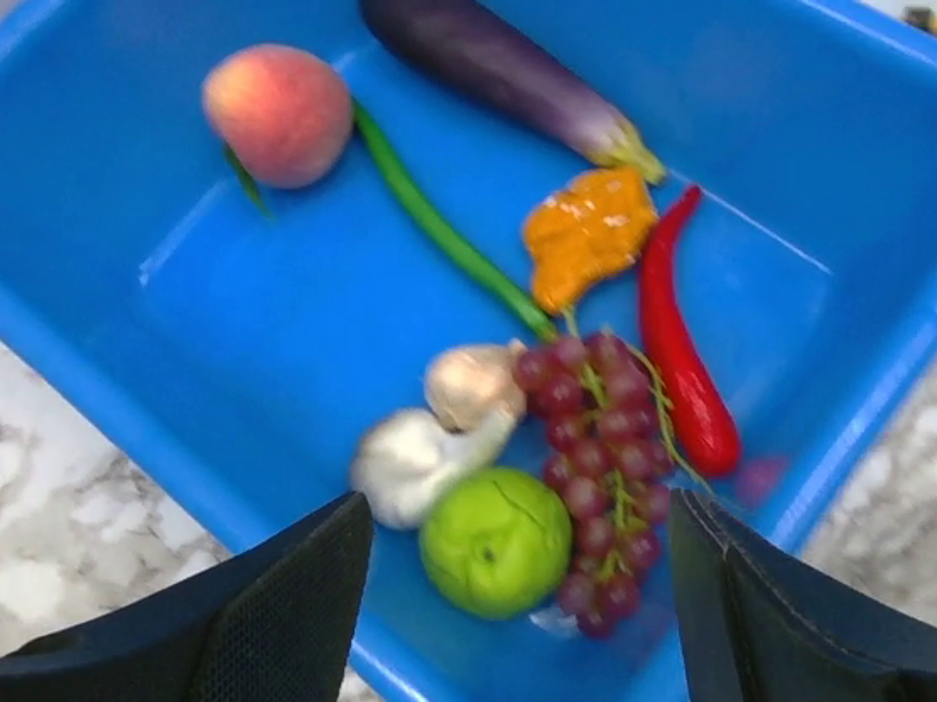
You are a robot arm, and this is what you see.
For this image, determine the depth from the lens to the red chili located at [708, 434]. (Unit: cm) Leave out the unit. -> 33.7
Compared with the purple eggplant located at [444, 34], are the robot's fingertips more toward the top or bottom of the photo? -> bottom
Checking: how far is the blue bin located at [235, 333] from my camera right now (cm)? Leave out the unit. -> 40.0
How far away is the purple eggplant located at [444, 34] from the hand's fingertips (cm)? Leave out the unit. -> 33.3
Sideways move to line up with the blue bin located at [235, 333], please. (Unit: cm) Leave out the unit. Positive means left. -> 16.5
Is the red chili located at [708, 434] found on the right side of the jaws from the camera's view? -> yep
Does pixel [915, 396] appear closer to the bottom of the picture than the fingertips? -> nope
